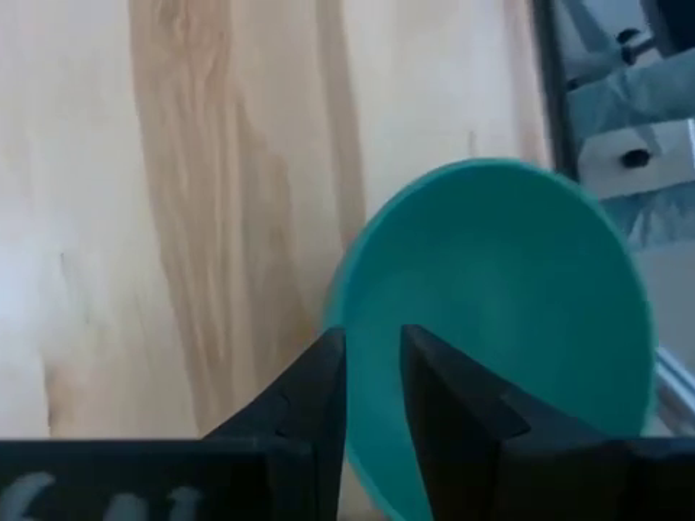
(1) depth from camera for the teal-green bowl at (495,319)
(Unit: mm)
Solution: 244
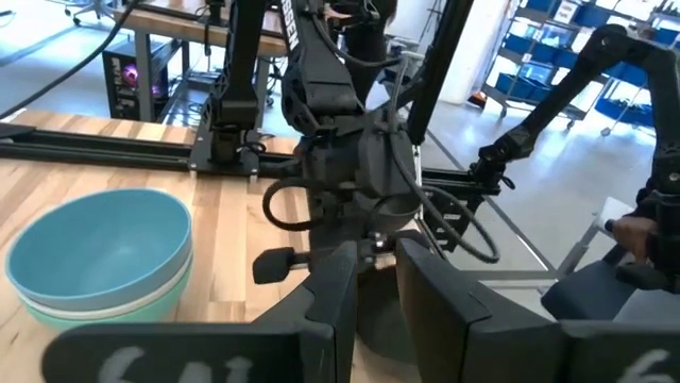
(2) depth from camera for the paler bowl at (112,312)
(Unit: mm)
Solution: 286
